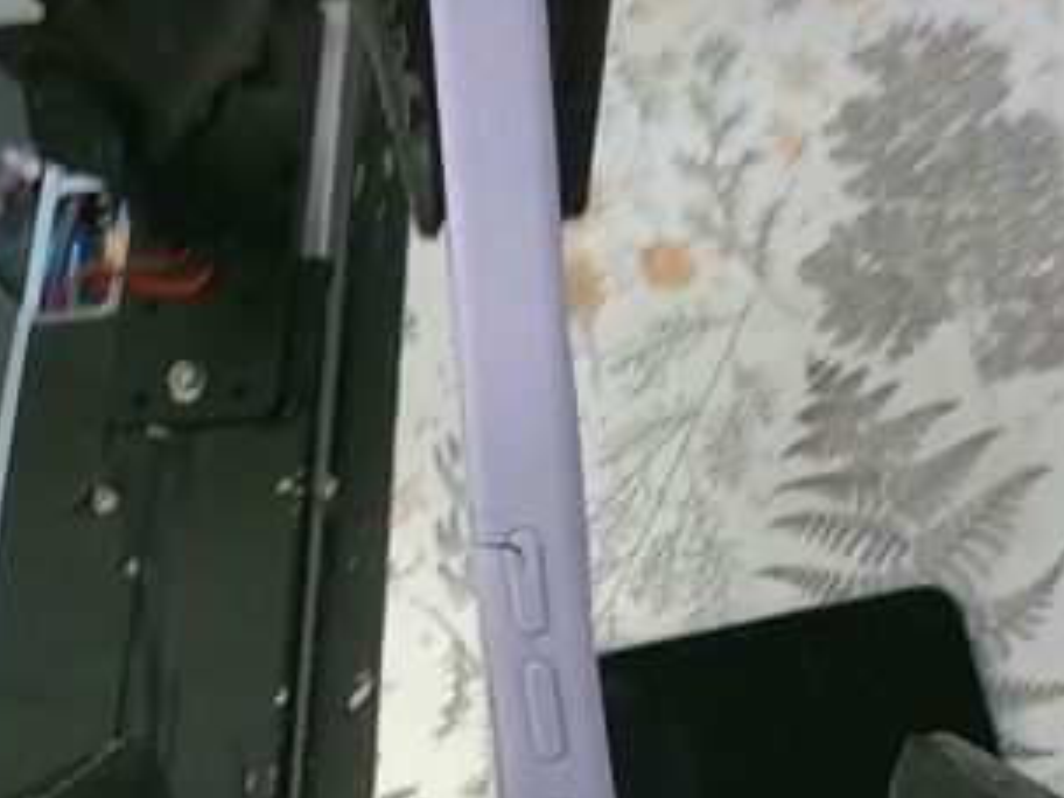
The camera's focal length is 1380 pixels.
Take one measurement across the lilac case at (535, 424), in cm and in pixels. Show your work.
True size ≈ 1.2 cm
Edge pixels: (467, 431), (575, 421)
Size in the image = √((575 - 467)² + (431 - 421)²) = 108 px
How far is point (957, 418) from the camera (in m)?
0.465
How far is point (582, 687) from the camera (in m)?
0.151
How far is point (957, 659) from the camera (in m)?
0.432
